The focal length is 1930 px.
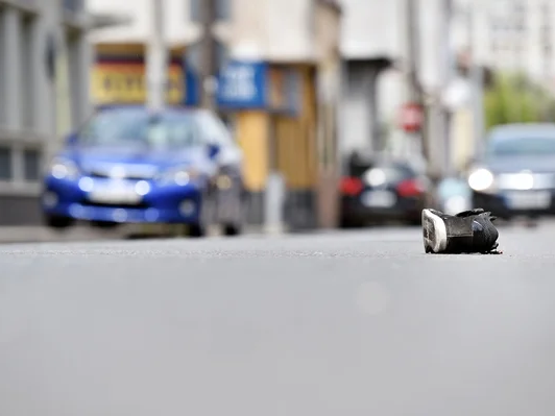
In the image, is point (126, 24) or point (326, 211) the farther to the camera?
point (326, 211)

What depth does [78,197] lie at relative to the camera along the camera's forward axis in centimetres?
2067

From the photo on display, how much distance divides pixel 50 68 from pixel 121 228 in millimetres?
9852

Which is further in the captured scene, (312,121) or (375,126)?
(375,126)

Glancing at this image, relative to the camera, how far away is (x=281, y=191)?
122 ft

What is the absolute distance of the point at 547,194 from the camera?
2751 centimetres

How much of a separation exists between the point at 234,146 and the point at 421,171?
56.4 feet

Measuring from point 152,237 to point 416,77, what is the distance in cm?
4881

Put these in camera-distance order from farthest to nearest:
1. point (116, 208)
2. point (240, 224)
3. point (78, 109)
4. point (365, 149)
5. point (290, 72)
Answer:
point (365, 149), point (290, 72), point (78, 109), point (240, 224), point (116, 208)

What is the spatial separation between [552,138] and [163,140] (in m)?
9.08

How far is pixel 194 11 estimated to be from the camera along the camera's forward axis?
43.3 meters

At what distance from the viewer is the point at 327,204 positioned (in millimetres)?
51211

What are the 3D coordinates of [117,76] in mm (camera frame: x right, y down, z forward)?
(-3574, -2933, 43024)

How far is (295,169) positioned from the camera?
49529 millimetres

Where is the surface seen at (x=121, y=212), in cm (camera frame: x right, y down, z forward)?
(-168, 4, 2075)

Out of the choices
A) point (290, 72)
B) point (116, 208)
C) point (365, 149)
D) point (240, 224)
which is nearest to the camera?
point (116, 208)

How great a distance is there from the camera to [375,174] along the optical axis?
4030cm

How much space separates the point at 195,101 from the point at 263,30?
8.69ft

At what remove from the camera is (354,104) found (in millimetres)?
60736

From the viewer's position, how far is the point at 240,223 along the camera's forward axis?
2493 cm

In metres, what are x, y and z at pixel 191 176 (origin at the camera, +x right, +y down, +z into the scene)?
(-0.95, -0.35, 21.27)

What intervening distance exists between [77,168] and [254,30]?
2348 cm

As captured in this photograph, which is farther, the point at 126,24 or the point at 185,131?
the point at 126,24
